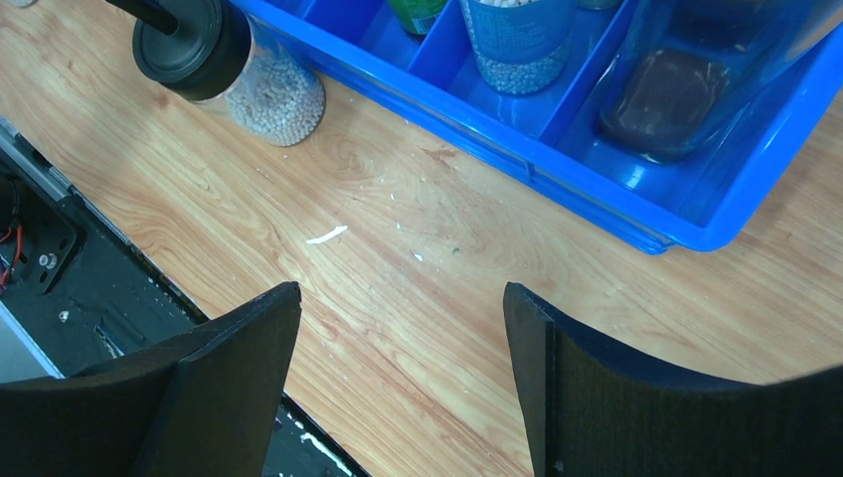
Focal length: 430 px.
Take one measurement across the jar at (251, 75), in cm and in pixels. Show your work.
Actual span ≈ 11.0 cm
Edge pixels: (175, 32), (321, 116)
Span in pixels = √((321 − 175)² + (116 − 32)²) = 168 px
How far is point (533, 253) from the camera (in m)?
0.267
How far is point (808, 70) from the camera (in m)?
0.165
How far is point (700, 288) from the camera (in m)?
0.238
